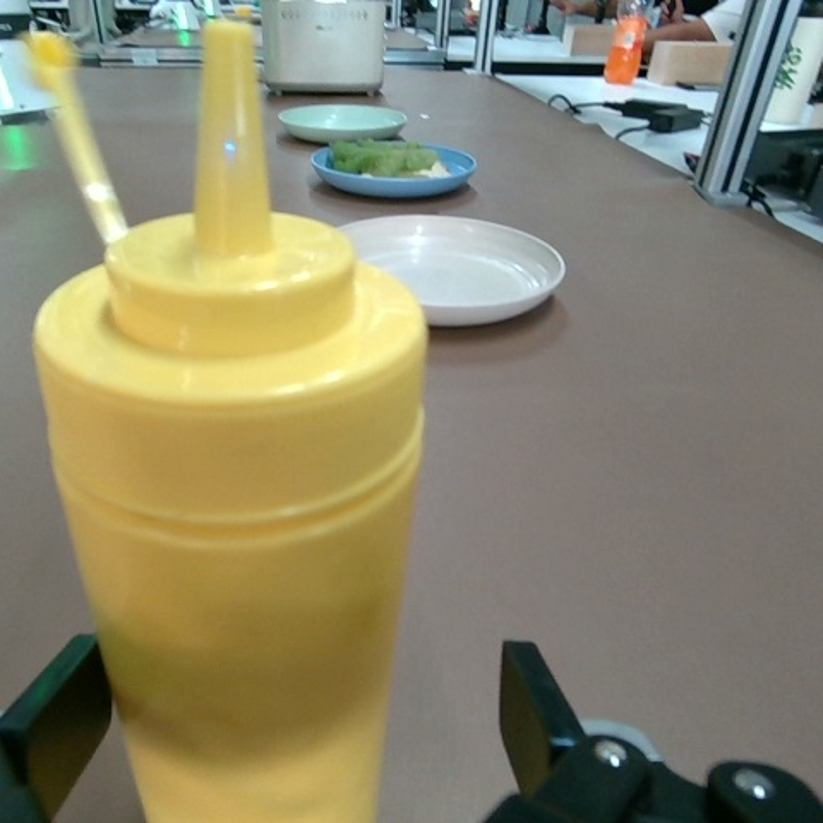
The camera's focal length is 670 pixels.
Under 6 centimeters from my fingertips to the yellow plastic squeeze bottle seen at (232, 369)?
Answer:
No.
